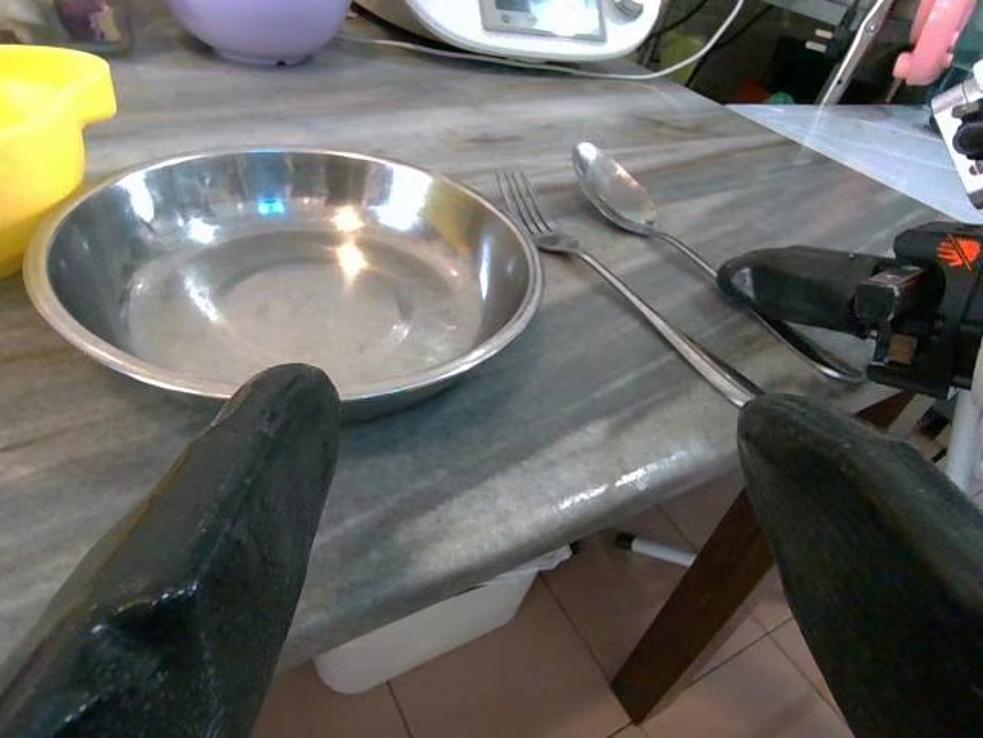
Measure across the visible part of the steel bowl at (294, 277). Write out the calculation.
Actual size ≈ 15.6 cm
Endpoints: (34, 239), (534, 312)
Apparent size = √((534 − 34)² + (312 − 239)²) = 505 px
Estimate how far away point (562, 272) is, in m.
0.287
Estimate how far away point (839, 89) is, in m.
0.686
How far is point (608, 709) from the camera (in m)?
0.823
